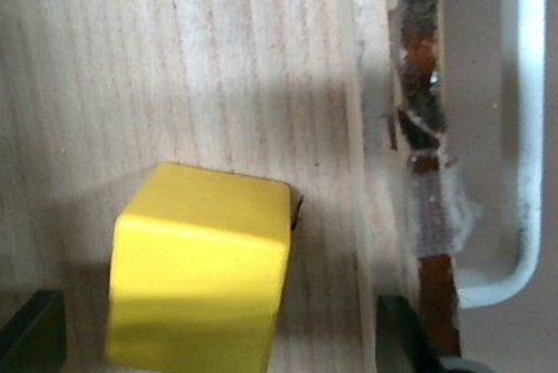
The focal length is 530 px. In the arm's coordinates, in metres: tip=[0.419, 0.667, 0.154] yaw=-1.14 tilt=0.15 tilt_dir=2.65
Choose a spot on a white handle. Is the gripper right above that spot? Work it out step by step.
White handle: at (492, 284)
Spot straight below the gripper: (226, 307)
Gap right in the image ≈ 0.080 m
Gap up in the image ≈ 0.008 m
Image right, in the arm's axes = (cos(yaw), sin(yaw)) = (cos(-1.14), sin(-1.14)) = (0.418, -0.909)
Image up, in the arm's axes = (-sin(yaw), cos(yaw)) = (0.909, 0.418)
Move = gap right · image right + gap up · image up = 0.080 · (0.418, -0.909) + 0.008 · (0.909, 0.418) = (0.041, -0.069) m
Goal = tip + move = (0.419, 0.667) + (0.041, -0.069) = (0.460, 0.598) m
Distance to move = √(0.041² + (-0.069)²) = 0.080 m
Lined up (within 0.02 m)? 0.080 ≥ 0.02, so no
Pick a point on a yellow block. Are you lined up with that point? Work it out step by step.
Yellow block: at (201, 236)
Spot straight below the gripper: (226, 307)
Gap right in the image ≈ -0.003 m
Gap up in the image ≈ 0.031 m
Image right, in the arm's axes = (cos(yaw), sin(yaw)) = (cos(-1.14), sin(-1.14)) = (0.418, -0.909)
Image up, in the arm's axes = (-sin(yaw), cos(yaw)) = (0.909, 0.418)
Move = gap right · image right + gap up · image up = -0.003 · (0.418, -0.909) + 0.031 · (0.909, 0.418) = (0.027, 0.016) m
Goal = tip + move = (0.419, 0.667) + (0.027, 0.016) = (0.446, 0.683) m
Distance to move = √(0.027² + 0.016²) = 0.031 m
Lined up (within 0.02 m)? 0.031 ≥ 0.02, so no
